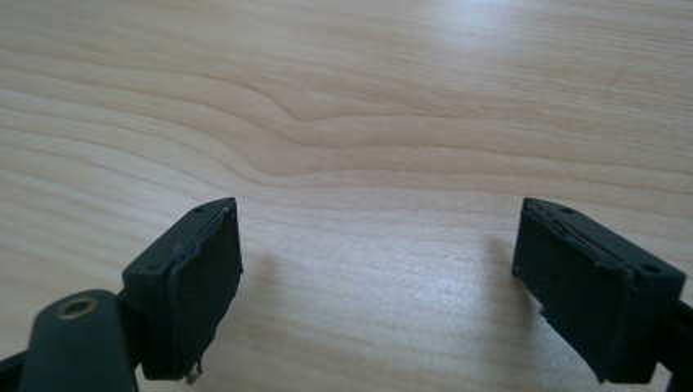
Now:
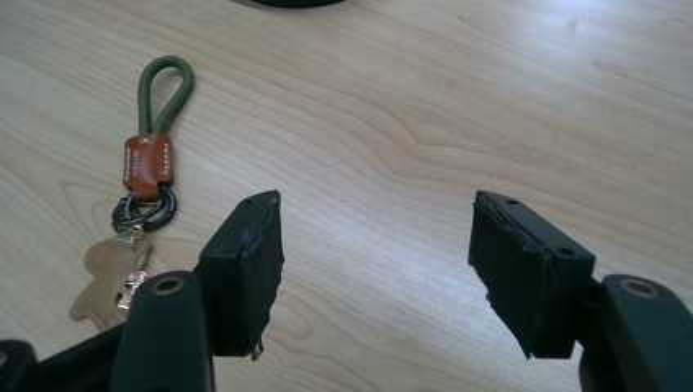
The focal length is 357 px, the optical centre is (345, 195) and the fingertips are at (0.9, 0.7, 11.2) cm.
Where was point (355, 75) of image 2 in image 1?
[197, 48]
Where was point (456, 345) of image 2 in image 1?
out of view
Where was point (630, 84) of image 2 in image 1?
out of view
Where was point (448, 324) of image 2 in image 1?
out of view
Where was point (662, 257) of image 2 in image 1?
[688, 210]
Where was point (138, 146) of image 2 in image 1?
out of view
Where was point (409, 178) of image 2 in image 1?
[291, 175]
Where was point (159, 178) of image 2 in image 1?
out of view
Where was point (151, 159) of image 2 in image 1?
out of view
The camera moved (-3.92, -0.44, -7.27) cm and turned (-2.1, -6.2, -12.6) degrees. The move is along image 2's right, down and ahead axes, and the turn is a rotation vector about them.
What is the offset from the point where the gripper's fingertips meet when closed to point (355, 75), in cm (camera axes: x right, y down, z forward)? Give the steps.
Same point in image 1: (197, 48)
Lens distortion: small
With the camera's turn undone = (197, 48) rotated by (2.1, 6.2, 12.6) degrees = (274, 13)
Disparity in x = 274 - 355 = -81 px
Pixels from centre = 274 - 345 = -71 px
Depth = (focal length * move right - pixels from centre * move ahead) / disparity = (357 * (-3.92) - (-71) * (-7.27)) / (-81) = (-1399.44 - 516.17) / (-81) = -1915.61 / (-81) = 23.6 cm
Right of the camera = (x - centre x) * depth / focal length = (355 - 345) * 23.6 / 357 = 0.7 cm
Down from the camera = (y - centre y) * depth / focal length = (75 - 195) * 23.6 / 357 = -7.9 cm
Offset = (right, down, depth) - fingertips = (0.7, -7.9, 23.6) - (0.9, 0.7, 11.2) = (-0.2, -8.6, 12.4) cm
Between the fingers? no
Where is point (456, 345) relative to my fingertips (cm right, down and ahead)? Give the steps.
Same point in image 1: out of view, so can't triangulate
Estimated depth ≈ 16.0 cm
Right of the camera = (x - centre x) * depth / focal length = (456 - 345) * 16.0 / 357 = 5.0 cm
Down from the camera = (y - centre y) * depth / focal length = (345 - 195) * 16.0 / 357 = 6.7 cm
Offset = (right, down, depth) - fingertips = (5.0, 6.7, 16.0) - (0.9, 0.7, 11.2) = (4.1, 6.0, 4.8) cm
Between the fingers? no
